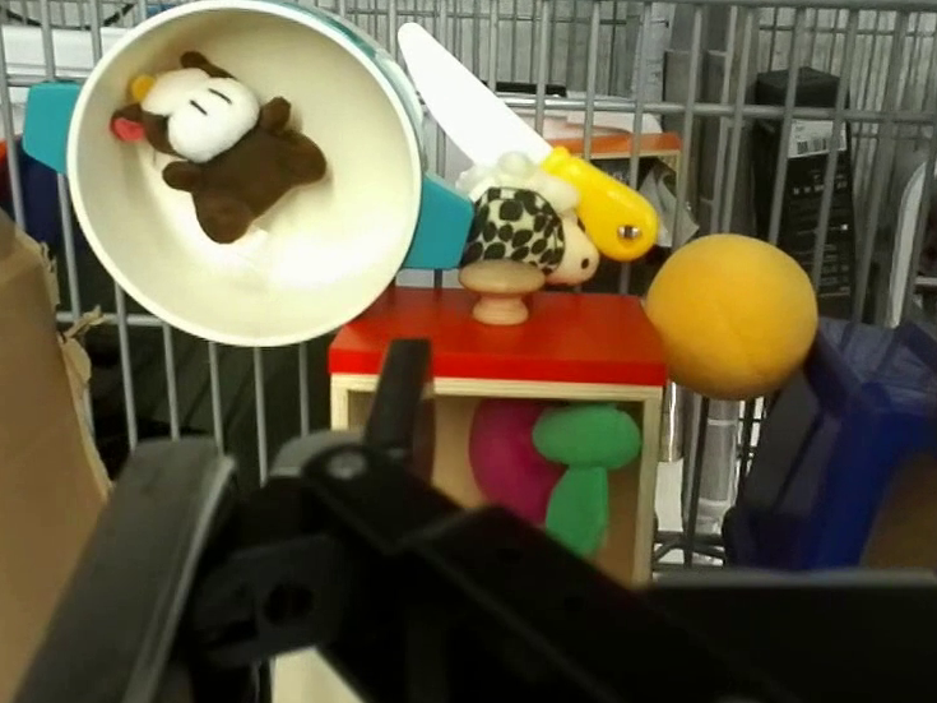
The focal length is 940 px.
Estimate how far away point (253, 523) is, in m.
0.112
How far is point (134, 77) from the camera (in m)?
0.338
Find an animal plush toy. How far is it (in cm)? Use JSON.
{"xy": [194, 111], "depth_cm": 34.1}
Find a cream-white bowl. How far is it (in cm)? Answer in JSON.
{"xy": [278, 287], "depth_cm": 37.2}
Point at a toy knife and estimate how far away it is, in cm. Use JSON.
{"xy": [488, 130], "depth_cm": 37.7}
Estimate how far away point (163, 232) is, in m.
0.366
